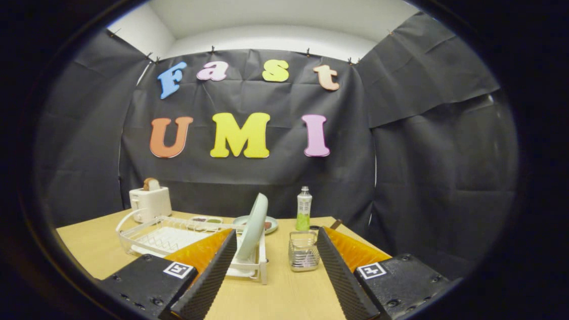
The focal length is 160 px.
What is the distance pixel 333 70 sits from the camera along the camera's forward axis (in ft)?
3.68

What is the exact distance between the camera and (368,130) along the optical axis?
1.05 meters

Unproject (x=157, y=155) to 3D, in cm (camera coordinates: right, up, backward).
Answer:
(-82.4, 4.1, -82.4)

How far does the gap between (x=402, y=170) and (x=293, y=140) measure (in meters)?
0.70

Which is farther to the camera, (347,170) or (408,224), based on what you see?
(347,170)

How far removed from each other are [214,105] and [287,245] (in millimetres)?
984

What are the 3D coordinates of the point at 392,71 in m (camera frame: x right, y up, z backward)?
(0.727, 0.688, -0.736)

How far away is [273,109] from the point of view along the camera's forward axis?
1010 millimetres

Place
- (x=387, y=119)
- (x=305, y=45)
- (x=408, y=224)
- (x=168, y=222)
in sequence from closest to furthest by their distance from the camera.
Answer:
(x=168, y=222), (x=408, y=224), (x=387, y=119), (x=305, y=45)

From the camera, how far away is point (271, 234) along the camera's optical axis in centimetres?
56.2

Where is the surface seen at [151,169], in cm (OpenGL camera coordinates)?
(-87.0, -6.1, -80.6)

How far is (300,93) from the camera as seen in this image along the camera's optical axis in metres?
1.06

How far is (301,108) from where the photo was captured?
1040 millimetres

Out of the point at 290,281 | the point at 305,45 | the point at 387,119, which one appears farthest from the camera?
the point at 305,45

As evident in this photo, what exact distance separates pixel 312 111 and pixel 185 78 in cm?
99.5

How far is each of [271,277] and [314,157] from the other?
0.82 metres

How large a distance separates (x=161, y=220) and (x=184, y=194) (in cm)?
42.1

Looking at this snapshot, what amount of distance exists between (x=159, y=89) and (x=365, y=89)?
1.62m

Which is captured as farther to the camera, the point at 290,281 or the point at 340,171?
the point at 340,171

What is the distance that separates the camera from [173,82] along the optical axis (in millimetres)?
882

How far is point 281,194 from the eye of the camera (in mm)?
942

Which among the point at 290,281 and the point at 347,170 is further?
the point at 347,170

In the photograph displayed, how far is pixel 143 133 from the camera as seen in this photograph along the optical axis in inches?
31.85
